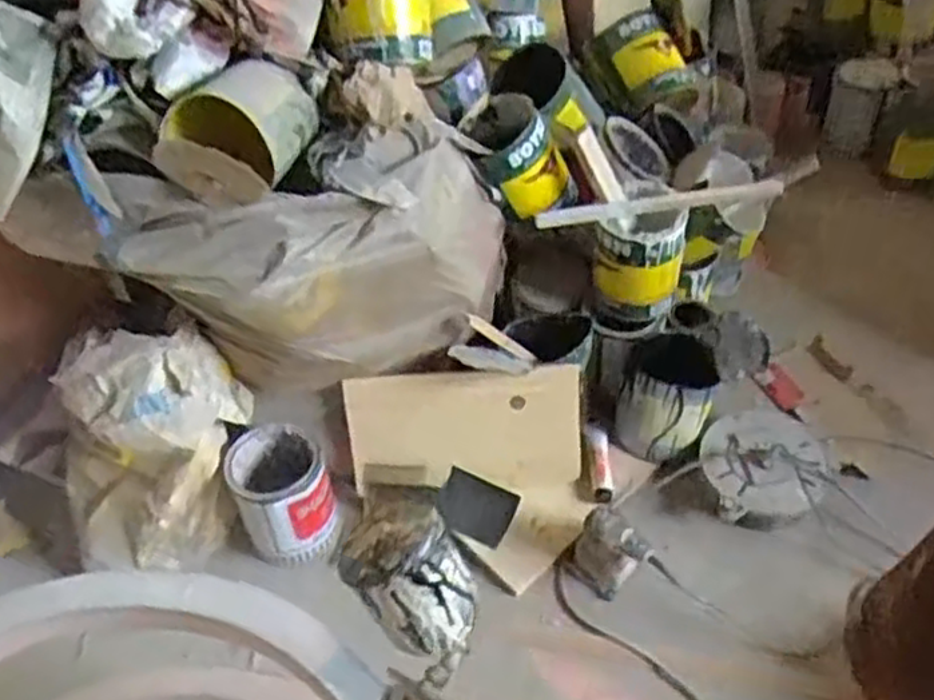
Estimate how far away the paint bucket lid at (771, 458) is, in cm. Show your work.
Opposite edges: (699, 464), (828, 464)
True span ≈ 23.8 cm
Span in the image = 828 − 699 = 129 px
Focal length ≈ 880 px
Depth = focal length × true span / span in the image = 880 × 23.8 / 129 = 162.4 cm
